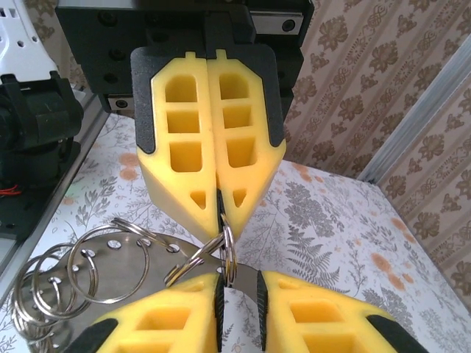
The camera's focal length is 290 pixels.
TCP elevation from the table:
25cm
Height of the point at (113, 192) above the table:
0cm
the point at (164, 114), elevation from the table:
28cm
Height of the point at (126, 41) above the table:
29cm
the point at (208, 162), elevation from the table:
27cm
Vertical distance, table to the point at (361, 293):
0cm
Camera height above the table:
33cm
